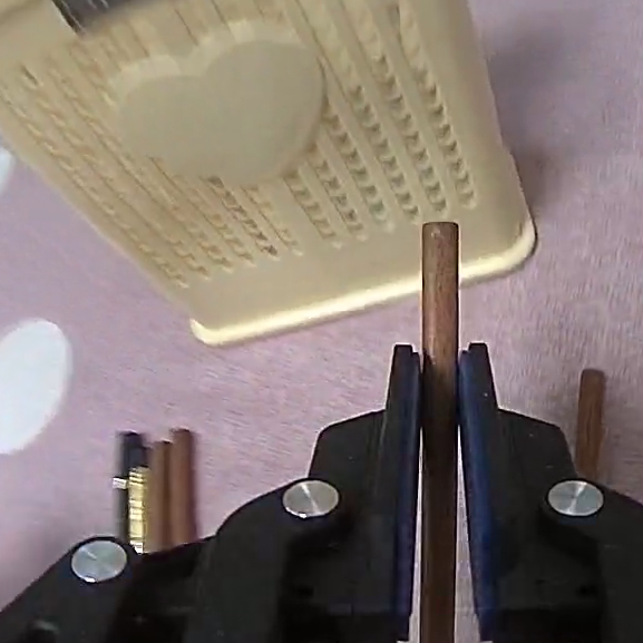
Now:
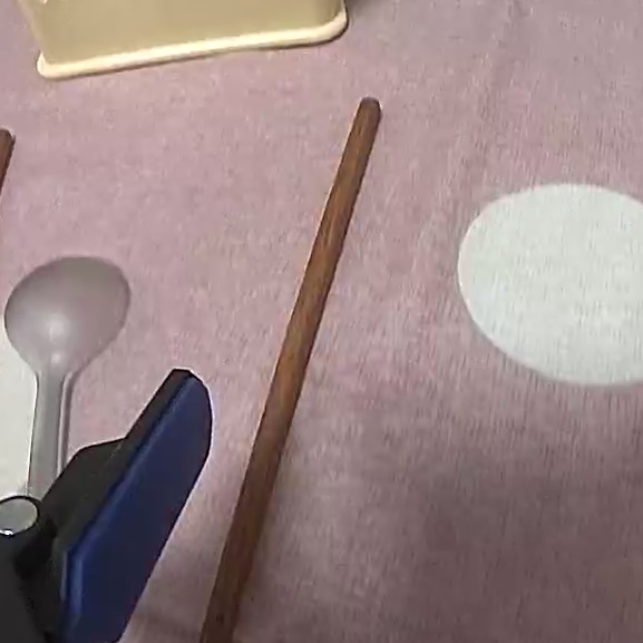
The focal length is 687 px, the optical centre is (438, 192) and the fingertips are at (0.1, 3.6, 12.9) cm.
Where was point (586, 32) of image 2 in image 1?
out of view
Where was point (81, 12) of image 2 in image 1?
[229, 286]
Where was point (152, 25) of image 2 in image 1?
[313, 285]
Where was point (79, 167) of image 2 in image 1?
[279, 474]
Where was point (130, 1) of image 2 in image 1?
[283, 271]
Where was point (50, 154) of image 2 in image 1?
[241, 455]
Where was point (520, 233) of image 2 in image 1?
out of view
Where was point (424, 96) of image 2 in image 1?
out of view
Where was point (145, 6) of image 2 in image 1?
[301, 272]
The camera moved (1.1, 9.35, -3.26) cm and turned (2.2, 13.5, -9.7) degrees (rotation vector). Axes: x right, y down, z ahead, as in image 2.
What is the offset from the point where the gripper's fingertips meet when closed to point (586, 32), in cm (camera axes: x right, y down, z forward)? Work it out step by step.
Match in image 1: out of view, so can't triangulate
Depth by eye ≈ 27.2 cm
Right of the camera ≈ 6.1 cm
Down from the camera ≈ -6.5 cm
From the fingertips = (right, down, depth) - fingertips = (6.1, -6.5, 27.2) - (0.1, 3.6, 12.9) = (6.0, -10.1, 14.3) cm
Is that point where the fingertips would close? no
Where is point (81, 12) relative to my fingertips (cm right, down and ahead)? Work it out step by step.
Match in image 1: (229, 286)
Lens distortion: too large to triangulate
Depth by eye ≈ 23.4 cm
Right of the camera ≈ -13.8 cm
Down from the camera ≈ -7.0 cm
From the fingertips = (right, down, depth) - fingertips = (-13.8, -7.0, 23.4) - (0.1, 3.6, 12.9) = (-13.9, -10.6, 10.5) cm
Is that point where the fingertips would close? no
